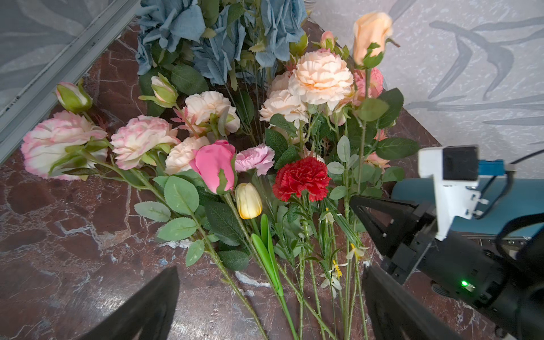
Input: how wide would u say the yellow tulip @ 248,199 is
Roughly is fine. Reply in plain English.
Output: Measured across, the yellow tulip @ 248,199 comes to 3 cm.
